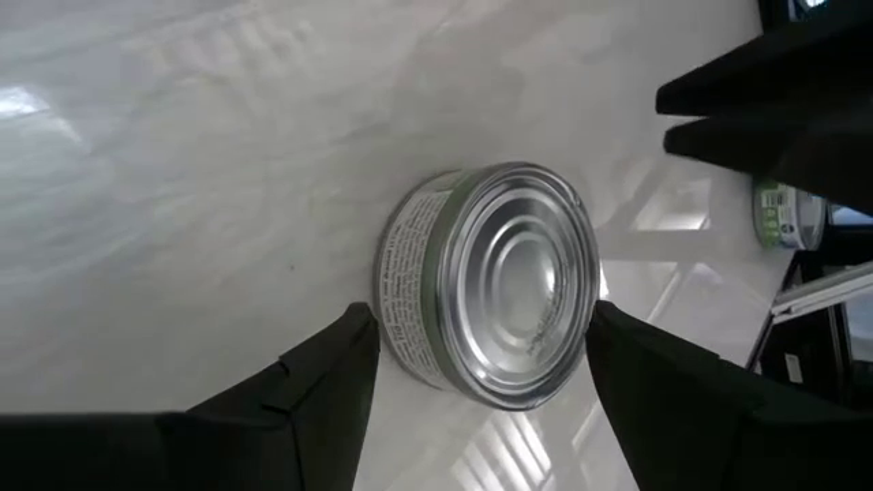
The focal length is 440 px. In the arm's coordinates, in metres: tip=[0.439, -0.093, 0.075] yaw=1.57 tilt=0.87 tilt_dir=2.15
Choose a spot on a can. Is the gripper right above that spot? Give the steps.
Can: at (498, 285)
Spot straight below the gripper: (439, 323)
Error right in the image ≈ 0.022 m
Error up in the image ≈ 0.010 m
Image right, in the arm's axes = (cos(yaw), sin(yaw)) = (cos(1.57), sin(1.57)) = (0.001, 1.000)
Image up, in the arm's axes = (-sin(yaw), cos(yaw)) = (-1.000, 0.001)
Move = error right × image right + error up × image up = 0.022 × (0.001, 1.000) + 0.010 × (-1.000, 0.001) = (-0.010, 0.022) m
New position = tip + move = (0.439, -0.093) + (-0.010, 0.022) = (0.429, -0.071) m
Distance to move = √((-0.010)² + 0.022²) = 0.024 m
Lined up (within 0.02 m)? 0.024 ≥ 0.02, so no
